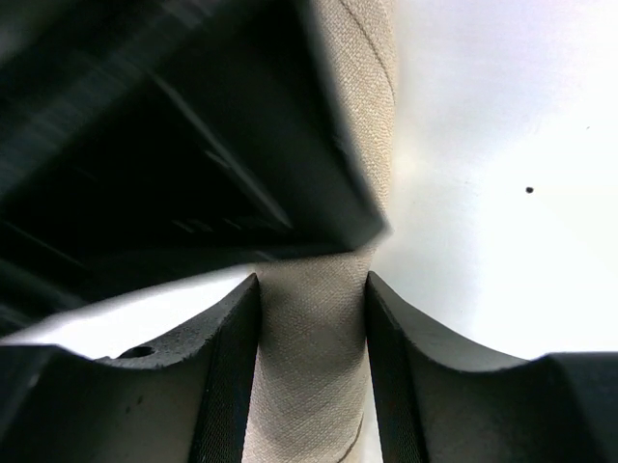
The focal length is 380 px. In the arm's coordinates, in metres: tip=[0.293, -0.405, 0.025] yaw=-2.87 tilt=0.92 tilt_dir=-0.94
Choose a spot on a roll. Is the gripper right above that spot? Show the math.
Roll: pixel (311, 376)
Going straight down, the gripper lands at: (310, 280)
Offset right in the image ≈ 0.008 m
Offset up in the image ≈ -0.031 m
Image right, in the arm's axes = (cos(yaw), sin(yaw)) = (cos(-2.87), sin(-2.87)) = (-0.963, -0.268)
Image up, in the arm's axes = (-sin(yaw), cos(yaw)) = (0.268, -0.963)
Move = offset right × image right + offset up × image up = 0.008 × (-0.963, -0.268) + (-0.031) × (0.268, -0.963) = (-0.016, 0.028) m
New position = tip + move = (0.293, -0.405) + (-0.016, 0.028) = (0.277, -0.377) m
Length of the move = √((-0.016)² + 0.028²) = 0.032 m
Lined up (within 0.02 m)? 0.032 ≥ 0.02, so no
